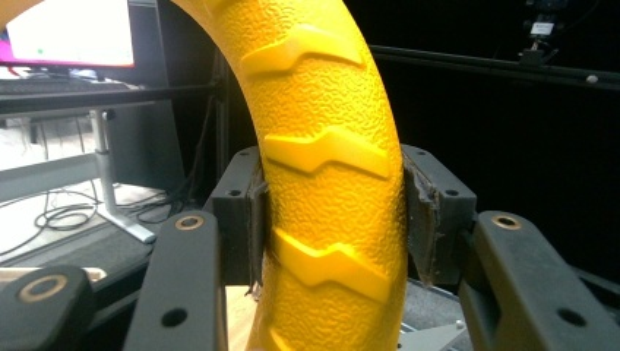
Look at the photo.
what is distance between the spot at pixel column 37, row 278 and the lit monitor located at column 69, row 32
(Unit: meters)
It may not be in the frame, in which case answer can't see it.
Answer: 1.75
